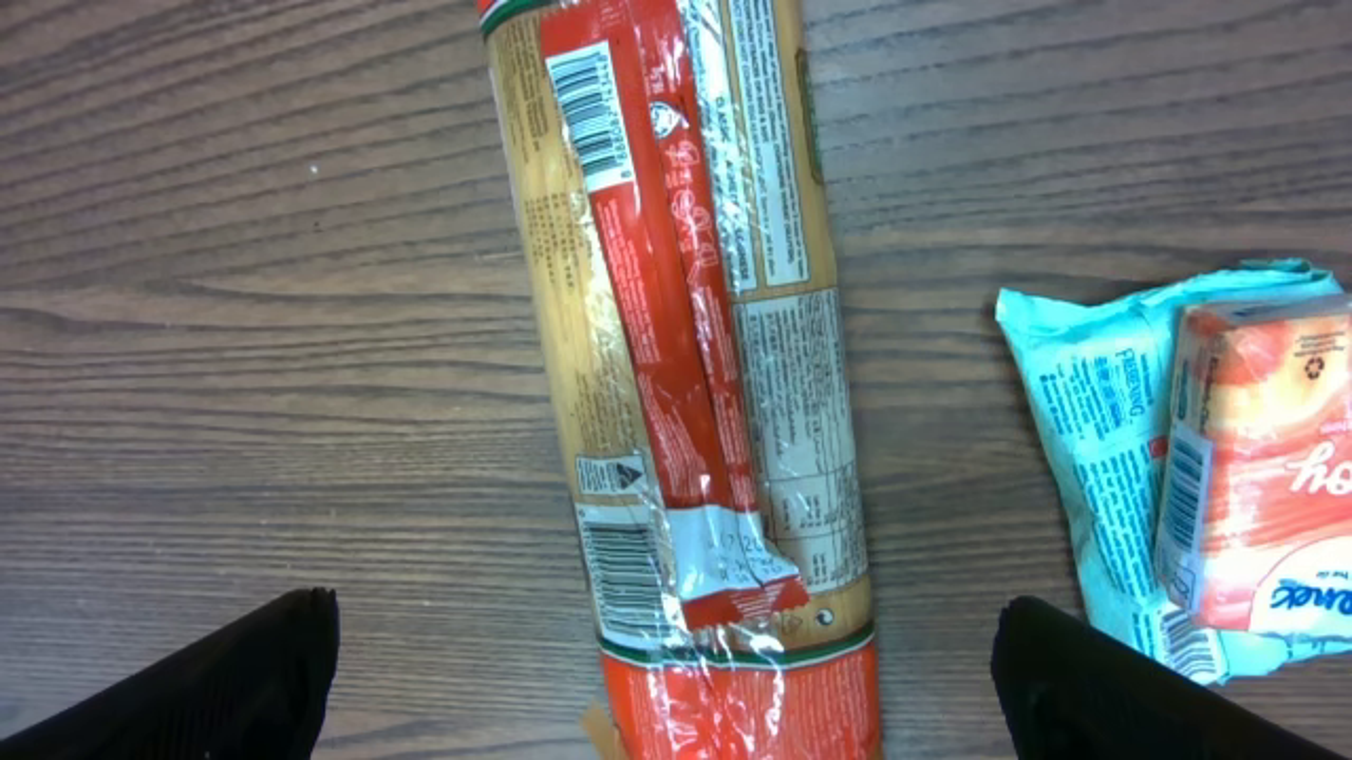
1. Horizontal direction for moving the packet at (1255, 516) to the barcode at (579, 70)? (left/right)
left
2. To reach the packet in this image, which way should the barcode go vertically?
down
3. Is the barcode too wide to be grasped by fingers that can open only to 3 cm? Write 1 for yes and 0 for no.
0
